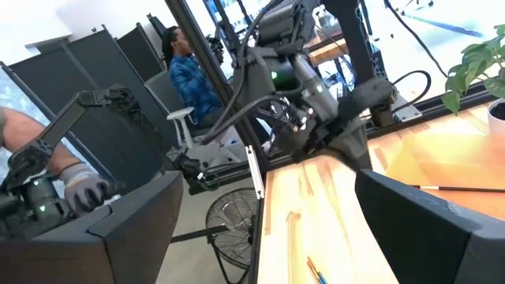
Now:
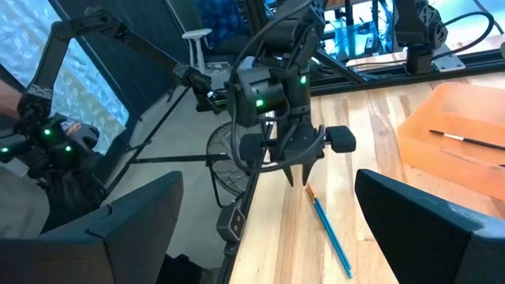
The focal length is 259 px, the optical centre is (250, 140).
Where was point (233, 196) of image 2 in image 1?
[240, 269]
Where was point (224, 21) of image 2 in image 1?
[204, 98]
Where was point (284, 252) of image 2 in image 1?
out of view
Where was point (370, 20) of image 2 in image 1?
[335, 72]
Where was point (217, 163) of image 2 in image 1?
[219, 237]
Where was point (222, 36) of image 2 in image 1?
[204, 112]
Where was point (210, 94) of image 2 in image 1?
[200, 176]
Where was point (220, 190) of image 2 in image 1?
[226, 266]
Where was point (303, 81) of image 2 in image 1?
moved
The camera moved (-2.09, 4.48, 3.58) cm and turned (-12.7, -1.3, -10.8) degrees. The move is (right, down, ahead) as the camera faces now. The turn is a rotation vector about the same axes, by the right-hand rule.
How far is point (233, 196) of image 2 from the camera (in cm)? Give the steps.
Match in image 1: (240, 269)
Lens distortion: small
With the camera's turn undone = (240, 269) rotated by (12.7, 1.3, 10.8) degrees = (229, 200)
Shift in x = 229 - 233 = -4 px, too small to triangulate
Estimated depth ~ 157.3 cm
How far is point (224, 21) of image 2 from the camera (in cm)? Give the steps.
Match in image 1: (204, 98)
Lens distortion: small
With the camera's turn undone = (204, 98) rotated by (12.7, 1.3, 10.8) degrees = (222, 28)
Shift in y = 28 - 21 = 7 px, too small to triangulate
Estimated depth ~ 204.1 cm
